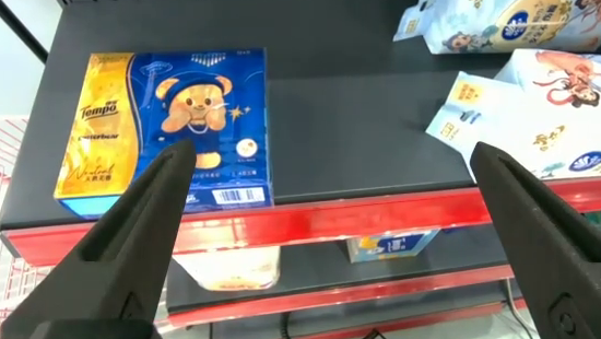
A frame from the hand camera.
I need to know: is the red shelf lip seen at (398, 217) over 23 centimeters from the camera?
yes
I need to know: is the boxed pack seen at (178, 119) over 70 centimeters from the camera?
no
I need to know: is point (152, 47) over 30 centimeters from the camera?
yes
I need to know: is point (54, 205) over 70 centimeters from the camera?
no
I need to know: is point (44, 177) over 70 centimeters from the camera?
no
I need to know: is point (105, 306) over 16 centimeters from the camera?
no
